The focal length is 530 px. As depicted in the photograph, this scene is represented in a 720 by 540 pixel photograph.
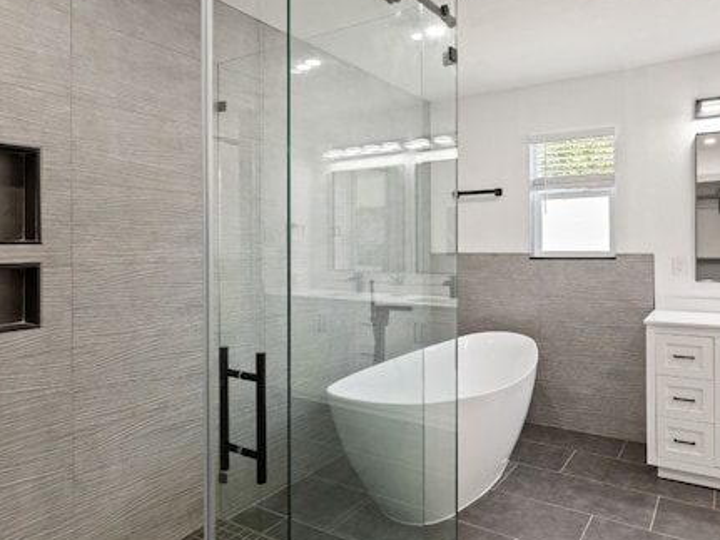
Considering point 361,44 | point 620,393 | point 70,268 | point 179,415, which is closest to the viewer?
point 361,44

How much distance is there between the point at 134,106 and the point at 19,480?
1.48 metres

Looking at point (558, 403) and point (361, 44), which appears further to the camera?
point (558, 403)

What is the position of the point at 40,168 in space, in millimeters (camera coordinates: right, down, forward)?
(-1147, -374, 2055)

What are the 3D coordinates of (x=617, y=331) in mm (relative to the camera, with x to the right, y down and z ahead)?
(1784, 428, 3537)

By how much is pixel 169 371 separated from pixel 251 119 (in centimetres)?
167

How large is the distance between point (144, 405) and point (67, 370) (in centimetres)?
38

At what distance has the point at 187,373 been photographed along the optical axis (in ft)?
8.52

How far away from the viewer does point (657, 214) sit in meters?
3.40

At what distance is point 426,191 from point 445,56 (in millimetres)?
560

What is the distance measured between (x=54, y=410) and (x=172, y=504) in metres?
0.75

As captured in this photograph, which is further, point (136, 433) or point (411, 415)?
point (136, 433)

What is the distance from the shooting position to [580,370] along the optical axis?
3696 mm

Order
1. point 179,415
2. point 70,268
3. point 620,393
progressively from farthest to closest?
1. point 620,393
2. point 179,415
3. point 70,268

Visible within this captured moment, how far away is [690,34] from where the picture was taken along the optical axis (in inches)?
112

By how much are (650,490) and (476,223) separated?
7.24ft

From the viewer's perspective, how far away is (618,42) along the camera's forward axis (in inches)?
118

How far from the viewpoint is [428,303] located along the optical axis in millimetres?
1895

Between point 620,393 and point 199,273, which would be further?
point 620,393

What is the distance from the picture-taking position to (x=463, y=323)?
4280 millimetres

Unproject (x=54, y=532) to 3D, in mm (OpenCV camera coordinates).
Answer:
(-1113, 963, 2128)

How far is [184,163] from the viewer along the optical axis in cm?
254

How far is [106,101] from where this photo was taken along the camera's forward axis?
225cm
